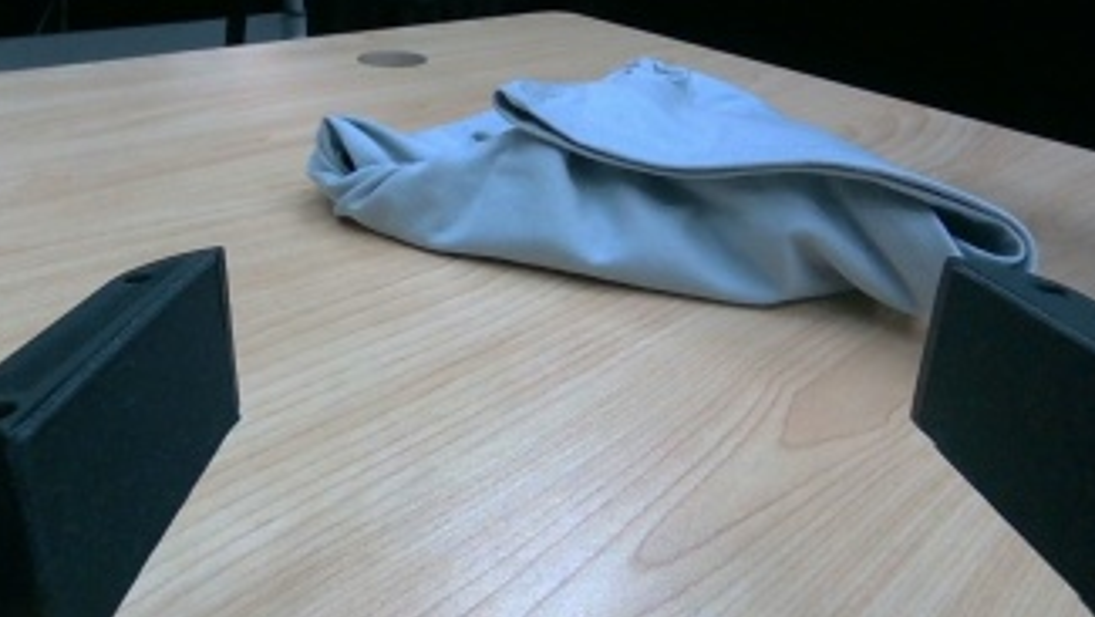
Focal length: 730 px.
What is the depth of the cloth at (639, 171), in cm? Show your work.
Actual size: about 24.2 cm
Endpoints: (332, 116), (1032, 242)
Apparent size = sqrt((1032 - 332)^2 + (242 - 116)^2) = 711 px
Distance from the camera = focal length * actual size / apparent size = 730 * 24.2 / 711 = 24.8 cm
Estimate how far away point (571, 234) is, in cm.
25.4
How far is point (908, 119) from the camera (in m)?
0.461
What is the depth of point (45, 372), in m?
0.064
